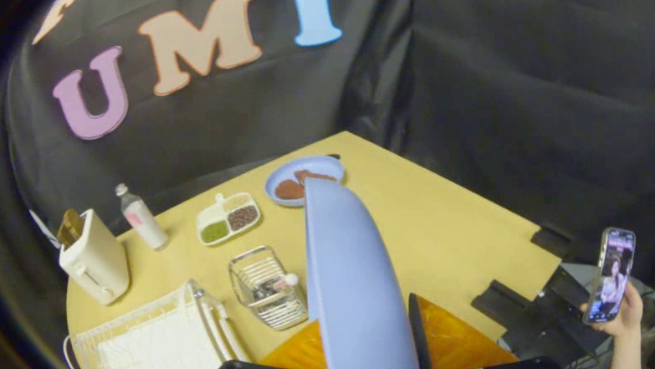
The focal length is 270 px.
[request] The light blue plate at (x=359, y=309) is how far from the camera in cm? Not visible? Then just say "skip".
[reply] 7.9 cm.
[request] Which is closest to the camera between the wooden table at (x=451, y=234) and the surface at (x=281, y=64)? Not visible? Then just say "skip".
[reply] The wooden table at (x=451, y=234).
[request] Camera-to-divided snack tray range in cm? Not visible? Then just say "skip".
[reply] 64.7 cm.
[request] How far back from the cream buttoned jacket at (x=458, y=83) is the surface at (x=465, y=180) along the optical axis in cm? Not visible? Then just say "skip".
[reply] skip
